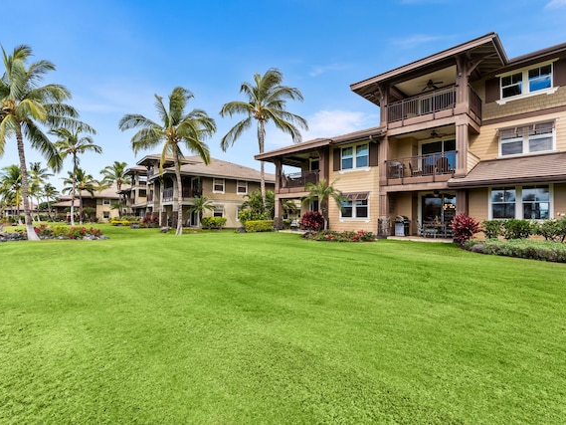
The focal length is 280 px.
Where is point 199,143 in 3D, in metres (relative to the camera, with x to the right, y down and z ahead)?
(-6.42, -5.24, 21.03)

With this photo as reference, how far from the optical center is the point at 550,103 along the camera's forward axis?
13006 mm

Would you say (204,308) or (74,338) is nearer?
(74,338)

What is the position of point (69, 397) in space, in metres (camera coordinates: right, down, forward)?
(-1.93, 1.67, 2.44)

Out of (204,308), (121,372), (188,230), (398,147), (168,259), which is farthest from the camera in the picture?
(188,230)

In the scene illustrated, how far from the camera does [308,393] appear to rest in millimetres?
2553

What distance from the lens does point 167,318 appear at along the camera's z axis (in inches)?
167

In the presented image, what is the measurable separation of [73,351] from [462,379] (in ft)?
14.0

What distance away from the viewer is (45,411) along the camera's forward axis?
7.44 ft

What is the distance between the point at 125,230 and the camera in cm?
2650

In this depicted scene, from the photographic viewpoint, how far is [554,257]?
28.2 feet

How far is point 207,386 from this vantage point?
8.61ft

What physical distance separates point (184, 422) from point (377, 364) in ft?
6.48

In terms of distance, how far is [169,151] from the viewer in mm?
24939

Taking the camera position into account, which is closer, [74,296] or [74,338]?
[74,338]

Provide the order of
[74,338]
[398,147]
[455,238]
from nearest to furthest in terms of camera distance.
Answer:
1. [74,338]
2. [455,238]
3. [398,147]

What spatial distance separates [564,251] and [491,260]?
6.15ft

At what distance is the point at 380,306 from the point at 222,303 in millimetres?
2770

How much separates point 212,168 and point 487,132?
23.7 m

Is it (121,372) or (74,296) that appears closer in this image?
(121,372)

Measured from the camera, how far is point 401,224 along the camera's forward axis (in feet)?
53.7

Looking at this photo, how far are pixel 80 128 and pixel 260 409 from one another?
2486 centimetres

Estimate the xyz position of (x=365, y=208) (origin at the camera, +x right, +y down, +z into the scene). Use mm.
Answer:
(4994, -243, 17176)
